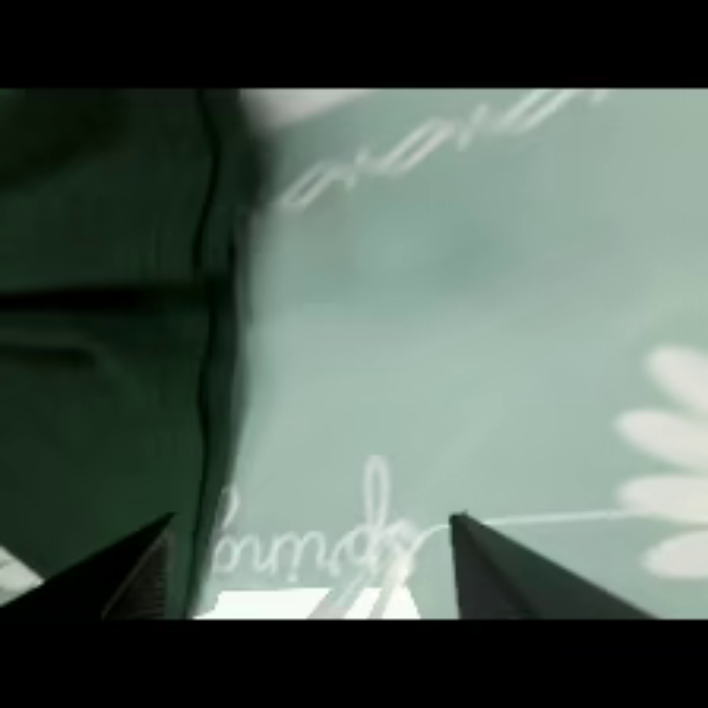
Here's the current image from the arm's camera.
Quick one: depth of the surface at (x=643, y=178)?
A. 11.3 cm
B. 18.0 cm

B

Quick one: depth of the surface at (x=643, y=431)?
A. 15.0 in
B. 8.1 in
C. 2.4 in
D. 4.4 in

B

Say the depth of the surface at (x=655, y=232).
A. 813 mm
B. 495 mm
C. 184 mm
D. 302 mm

C

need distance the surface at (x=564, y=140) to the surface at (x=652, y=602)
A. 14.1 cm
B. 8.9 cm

A

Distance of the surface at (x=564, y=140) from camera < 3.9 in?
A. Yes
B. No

B

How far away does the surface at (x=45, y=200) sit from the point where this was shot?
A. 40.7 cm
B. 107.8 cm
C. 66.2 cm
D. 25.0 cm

D

